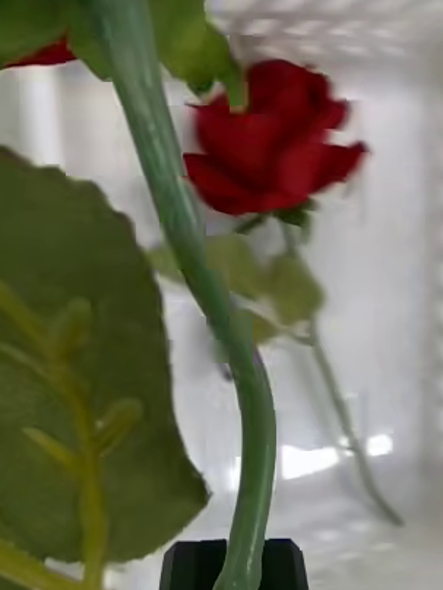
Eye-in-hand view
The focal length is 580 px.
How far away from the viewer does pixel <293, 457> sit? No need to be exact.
14 in
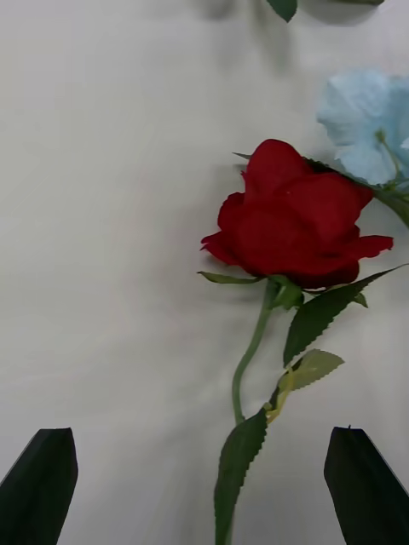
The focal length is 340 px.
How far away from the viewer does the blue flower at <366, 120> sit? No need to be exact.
7 in
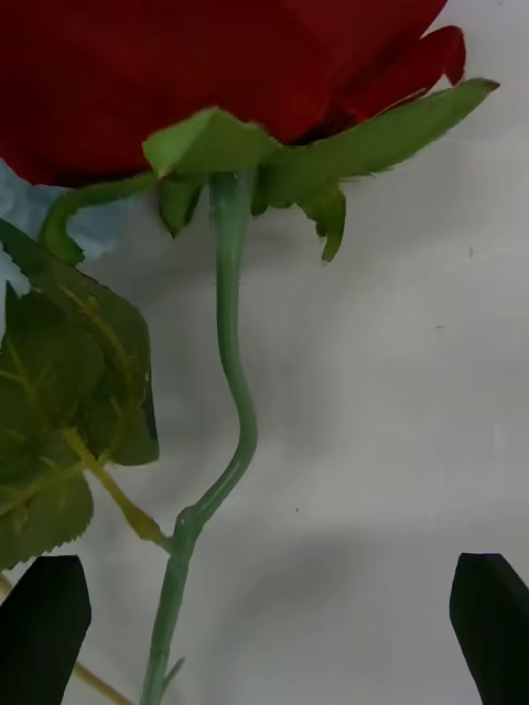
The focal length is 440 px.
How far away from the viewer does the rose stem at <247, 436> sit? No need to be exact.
5 in
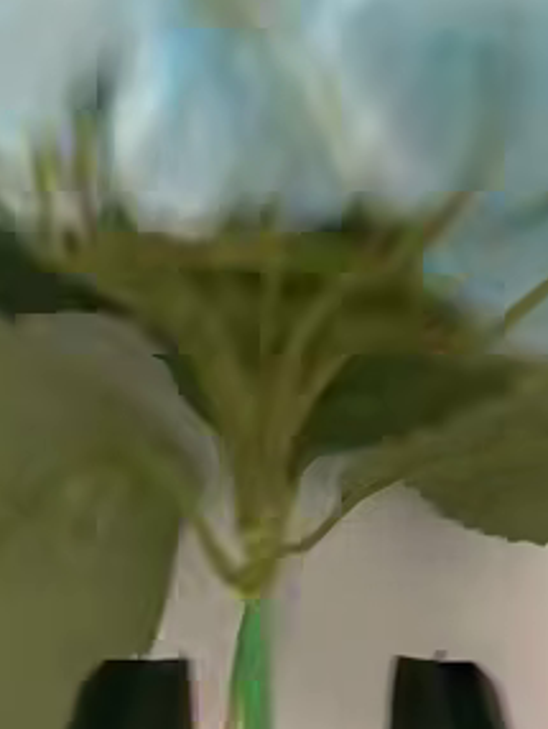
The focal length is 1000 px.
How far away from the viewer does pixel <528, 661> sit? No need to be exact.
10 in
